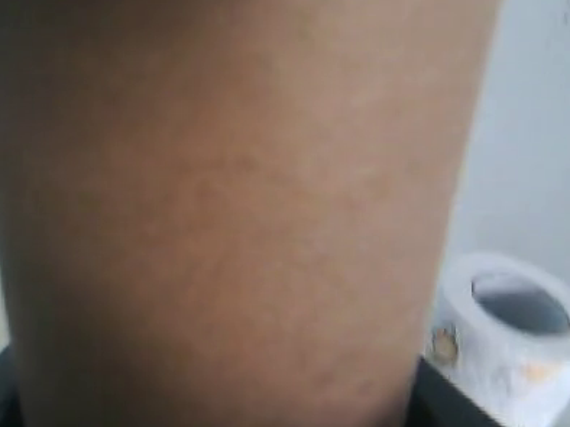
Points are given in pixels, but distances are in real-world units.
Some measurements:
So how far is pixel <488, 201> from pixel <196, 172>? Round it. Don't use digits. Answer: sixty-six centimetres
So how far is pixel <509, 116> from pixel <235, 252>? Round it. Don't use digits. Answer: sixty-three centimetres
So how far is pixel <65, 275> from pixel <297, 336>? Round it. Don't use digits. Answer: two centimetres
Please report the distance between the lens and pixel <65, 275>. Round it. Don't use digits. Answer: six centimetres
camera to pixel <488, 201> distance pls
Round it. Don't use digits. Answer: sixty-nine centimetres
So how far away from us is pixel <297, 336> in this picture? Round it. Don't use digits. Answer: seven centimetres
